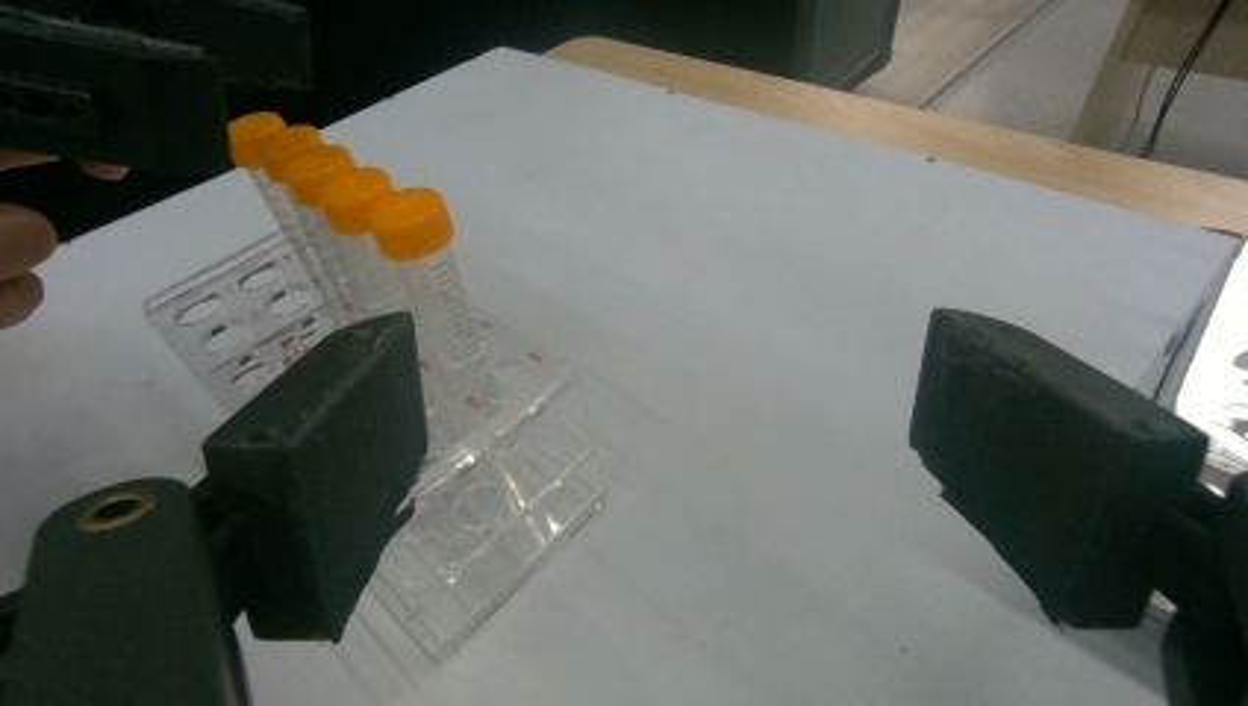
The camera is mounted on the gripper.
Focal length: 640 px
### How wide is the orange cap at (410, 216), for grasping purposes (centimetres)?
1.9 cm or so.

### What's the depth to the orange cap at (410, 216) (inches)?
It's roughly 6.6 in from the lens.

